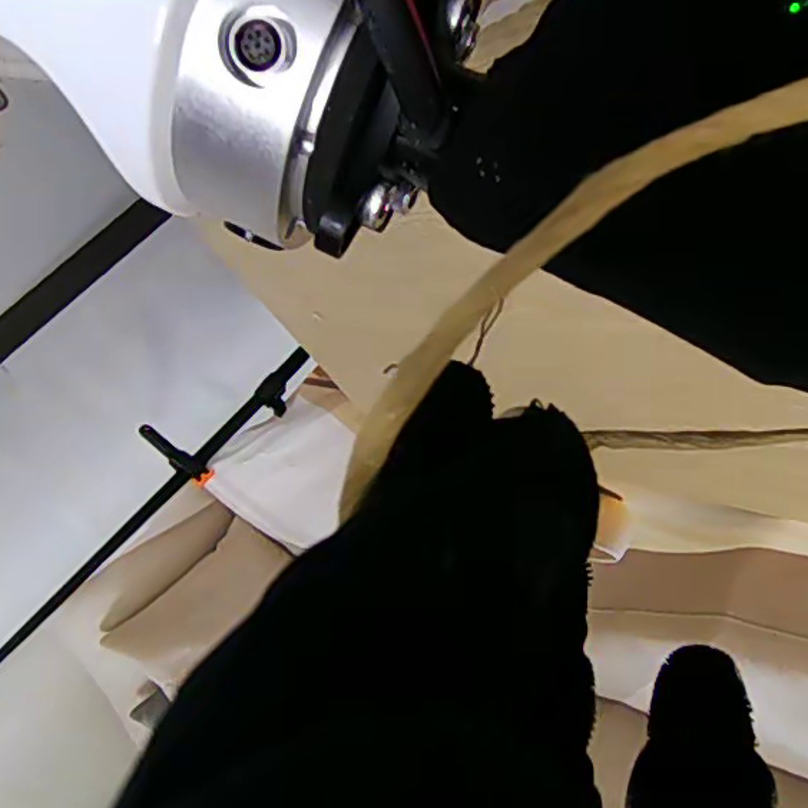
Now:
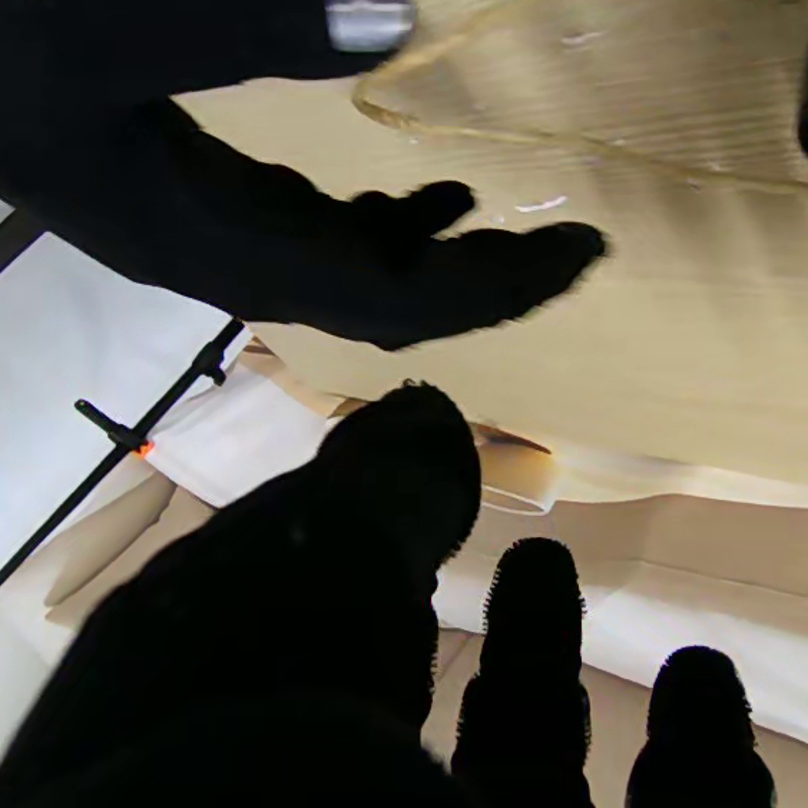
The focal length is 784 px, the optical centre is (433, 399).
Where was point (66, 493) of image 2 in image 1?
[125, 518]
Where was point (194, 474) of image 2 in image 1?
[252, 505]
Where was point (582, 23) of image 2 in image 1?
hidden
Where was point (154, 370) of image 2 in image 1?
[216, 399]
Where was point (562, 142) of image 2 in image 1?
hidden
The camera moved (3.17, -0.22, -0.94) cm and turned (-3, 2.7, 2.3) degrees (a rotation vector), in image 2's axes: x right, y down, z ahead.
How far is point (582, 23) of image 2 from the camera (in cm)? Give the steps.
In image 1: hidden, so can't triangulate
Depth ≈ 28.9 cm
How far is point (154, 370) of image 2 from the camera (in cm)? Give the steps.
In image 1: (216, 399)
Lens distortion: small
With the camera's turn undone = (216, 399) rotated by (3, -2.7, -2.3) degrees = (175, 367)
Parallax in x = 175 - 154 = 21 px
Pixels from centre = 175 - 433 = -258 px
Depth = (focal length × move right - pixels from centre × move ahead) / parallax = (784 × 3.17 - (-258) × (-0.94)) / 21 = (2485.28 - 242.52) / 21 = 2242.76 / 21 = 106.8 cm
